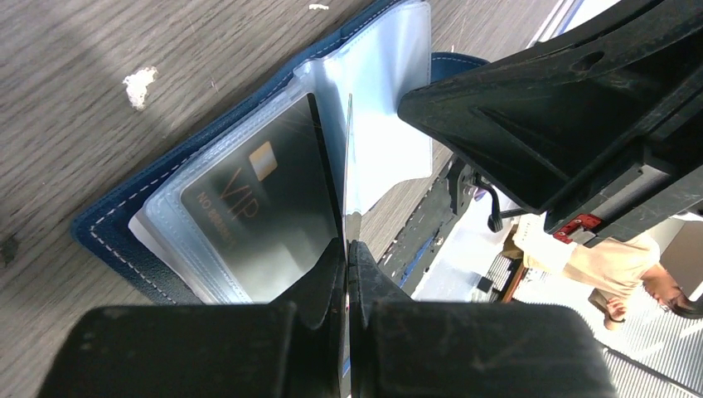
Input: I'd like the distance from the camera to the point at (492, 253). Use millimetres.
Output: Roughly 736 millimetres.
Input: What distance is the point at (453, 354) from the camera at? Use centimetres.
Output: Roughly 3.1 centimetres.
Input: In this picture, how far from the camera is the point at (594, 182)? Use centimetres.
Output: Roughly 13.2 centimetres.
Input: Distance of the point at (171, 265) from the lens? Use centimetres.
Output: Roughly 10.3 centimetres.
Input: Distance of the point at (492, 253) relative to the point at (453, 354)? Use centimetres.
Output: Roughly 76.6 centimetres.
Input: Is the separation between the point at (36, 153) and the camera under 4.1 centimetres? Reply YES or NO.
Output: NO.
